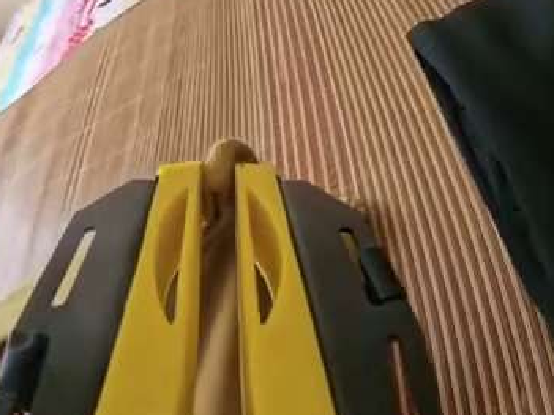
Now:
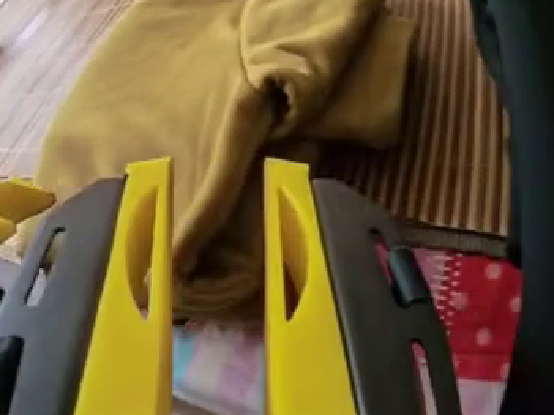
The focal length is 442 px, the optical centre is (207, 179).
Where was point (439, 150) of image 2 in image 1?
[513, 390]
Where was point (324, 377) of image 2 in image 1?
moved
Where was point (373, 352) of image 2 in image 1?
on the gripper
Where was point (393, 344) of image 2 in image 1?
on the gripper
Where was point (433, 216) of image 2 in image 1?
out of view
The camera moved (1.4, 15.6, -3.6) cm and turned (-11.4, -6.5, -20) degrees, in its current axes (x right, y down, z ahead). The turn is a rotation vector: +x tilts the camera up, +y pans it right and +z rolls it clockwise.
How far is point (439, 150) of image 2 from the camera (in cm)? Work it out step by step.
Same point in image 1: (513, 390)
Lens distortion: too large to triangulate
Estimated depth ≈ 24.5 cm
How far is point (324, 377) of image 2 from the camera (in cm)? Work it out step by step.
Same point in image 1: it moved, so can't triangulate
Estimated depth ≈ 6.7 cm
